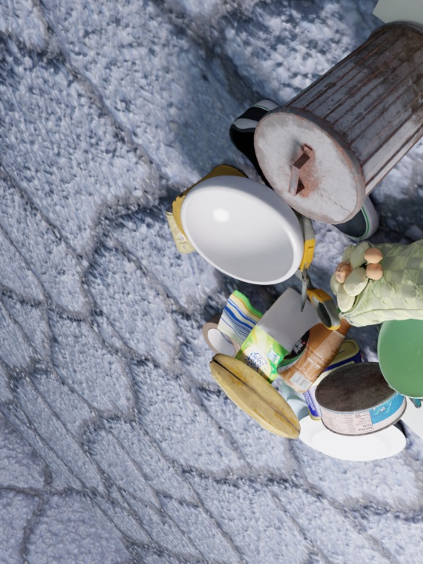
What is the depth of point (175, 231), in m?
1.19
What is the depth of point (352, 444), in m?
1.22
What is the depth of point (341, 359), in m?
1.12
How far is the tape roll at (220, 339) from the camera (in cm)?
134.5
